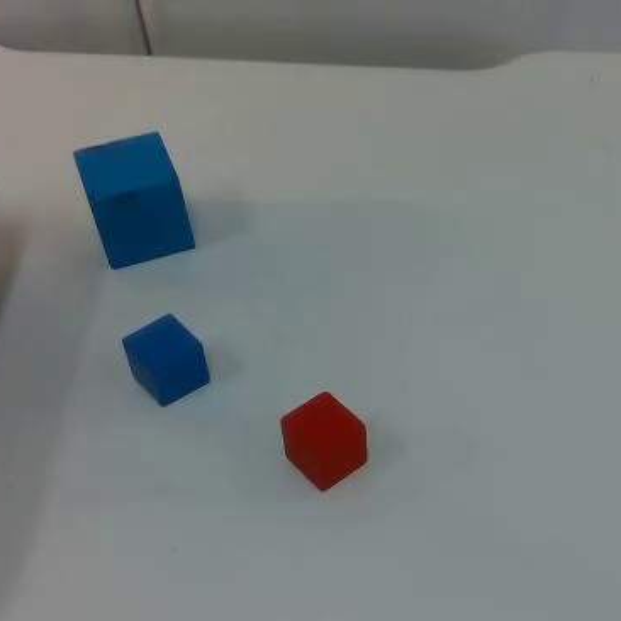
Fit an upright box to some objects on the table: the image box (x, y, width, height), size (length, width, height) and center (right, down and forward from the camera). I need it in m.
red cube: [280, 392, 88, 98], [0.031, 0.031, 0.029], [0.007, 0.065, 0.483] m
blue cube: [122, 314, 88, 92], [0.031, 0.029, 0.029], [-0.072, 0.028, 0.535] m

